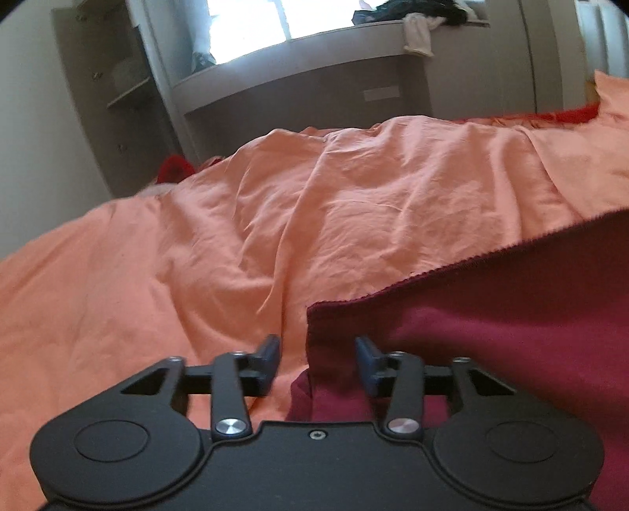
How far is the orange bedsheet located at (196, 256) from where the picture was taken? Close to 0.35 meters.
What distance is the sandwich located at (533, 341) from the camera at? I can't answer that: there isn't a sandwich in the photo.
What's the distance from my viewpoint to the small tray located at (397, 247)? This image doesn't seem to have a small tray in it.
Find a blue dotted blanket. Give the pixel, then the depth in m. I don't see a blue dotted blanket.
